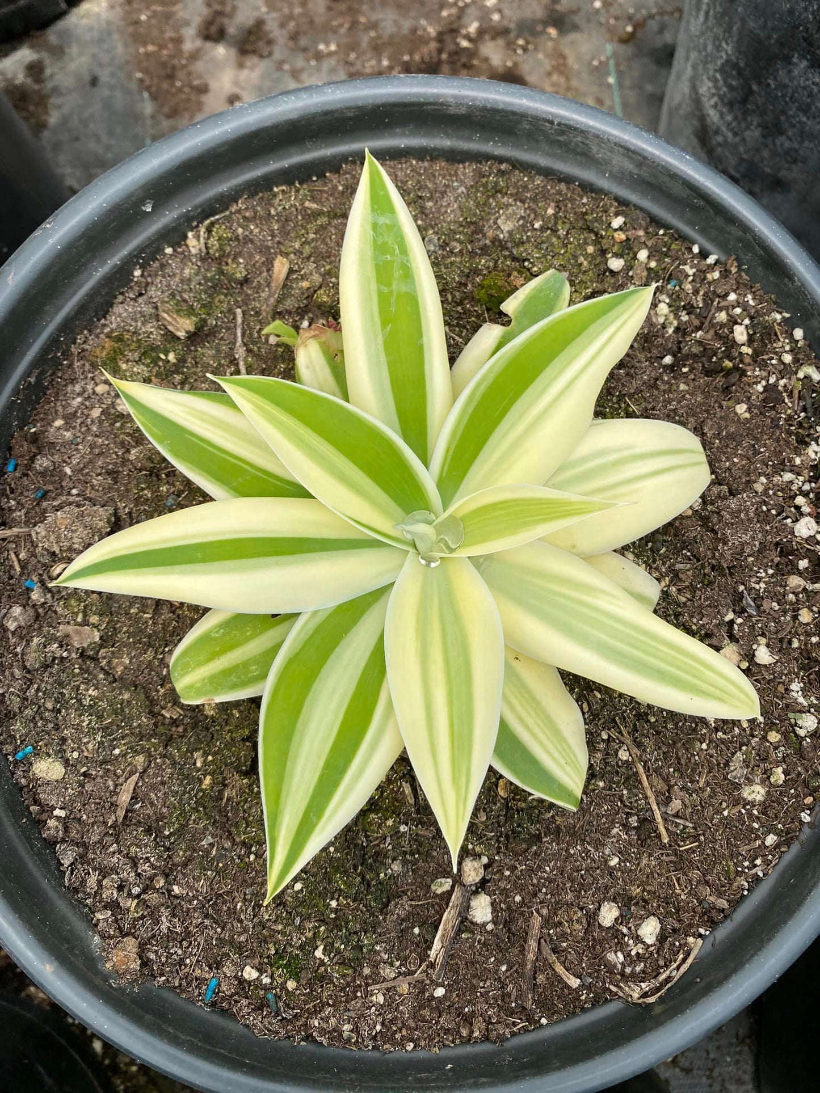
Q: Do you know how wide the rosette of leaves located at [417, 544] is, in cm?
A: I'd estimate 21.2 centimeters.
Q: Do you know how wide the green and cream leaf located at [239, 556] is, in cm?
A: I'd estimate 3.3 centimeters.
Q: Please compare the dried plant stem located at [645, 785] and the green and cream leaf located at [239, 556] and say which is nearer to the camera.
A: The green and cream leaf is closest.
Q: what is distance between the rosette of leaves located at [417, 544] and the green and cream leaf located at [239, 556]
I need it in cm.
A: Roughly 5.2 centimeters in a straight line.
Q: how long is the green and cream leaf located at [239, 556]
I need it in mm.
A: Roughly 97 millimeters at its longest.
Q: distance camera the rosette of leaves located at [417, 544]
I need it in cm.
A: Approximately 30.4 centimeters.
